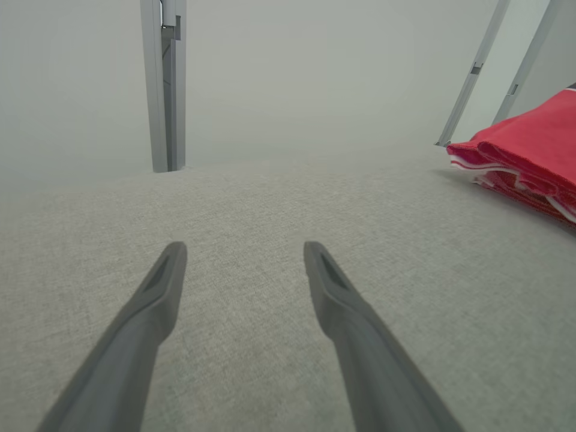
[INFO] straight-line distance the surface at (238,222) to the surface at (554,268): 237 mm.
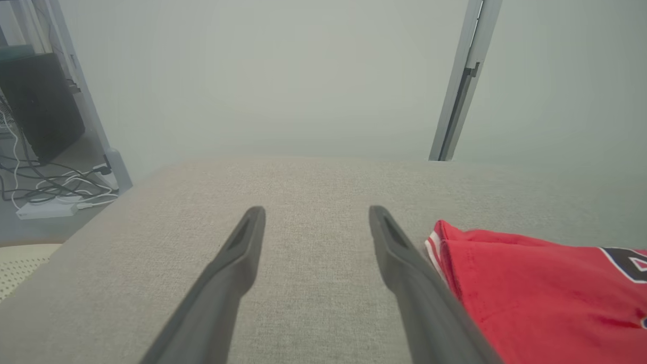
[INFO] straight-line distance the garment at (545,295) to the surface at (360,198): 199 mm.
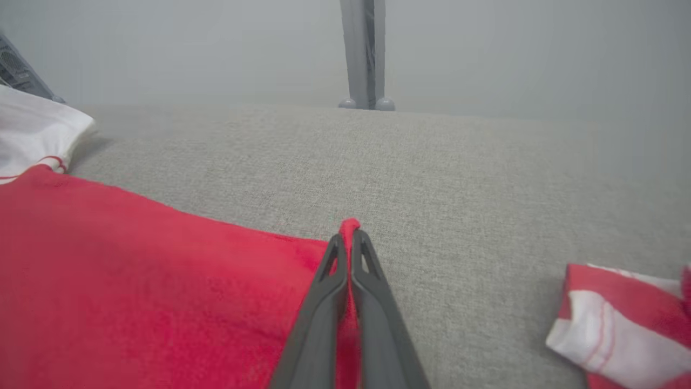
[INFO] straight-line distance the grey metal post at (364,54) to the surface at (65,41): 772 mm.
